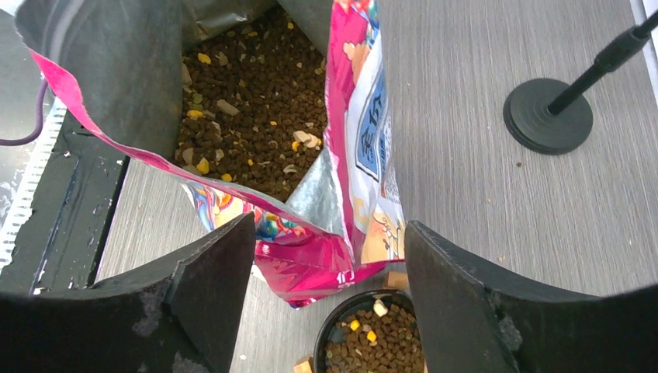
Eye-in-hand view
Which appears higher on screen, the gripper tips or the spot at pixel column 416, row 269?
the gripper tips
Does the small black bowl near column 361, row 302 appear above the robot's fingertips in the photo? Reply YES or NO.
NO
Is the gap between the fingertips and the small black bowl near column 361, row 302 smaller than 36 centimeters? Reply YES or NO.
YES
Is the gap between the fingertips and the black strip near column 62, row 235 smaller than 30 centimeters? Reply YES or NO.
NO
